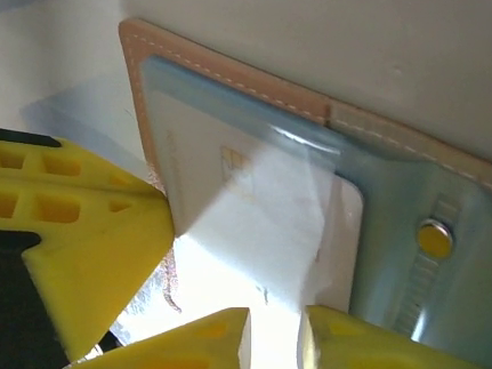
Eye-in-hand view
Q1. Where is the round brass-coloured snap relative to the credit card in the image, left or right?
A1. right

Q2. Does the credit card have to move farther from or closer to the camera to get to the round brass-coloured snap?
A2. closer

